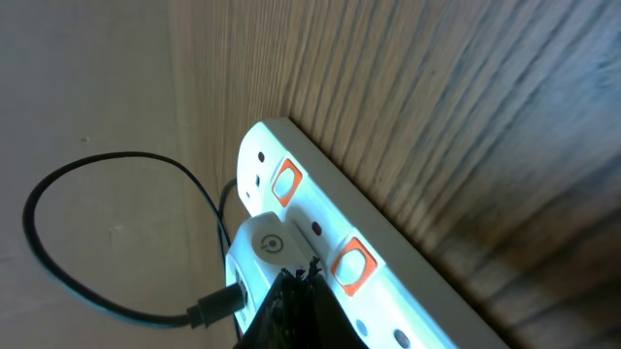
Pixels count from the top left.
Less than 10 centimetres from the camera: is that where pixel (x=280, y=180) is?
No.
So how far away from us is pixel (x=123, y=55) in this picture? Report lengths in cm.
I'd say 35.9 centimetres.
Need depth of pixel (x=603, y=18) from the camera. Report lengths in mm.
69 millimetres.
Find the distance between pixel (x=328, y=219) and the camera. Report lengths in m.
Roughly 0.139 metres.
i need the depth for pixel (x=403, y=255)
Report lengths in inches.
The camera is 4.9 inches from pixel (x=403, y=255).
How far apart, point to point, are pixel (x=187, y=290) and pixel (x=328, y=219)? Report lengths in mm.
751 millimetres or so.
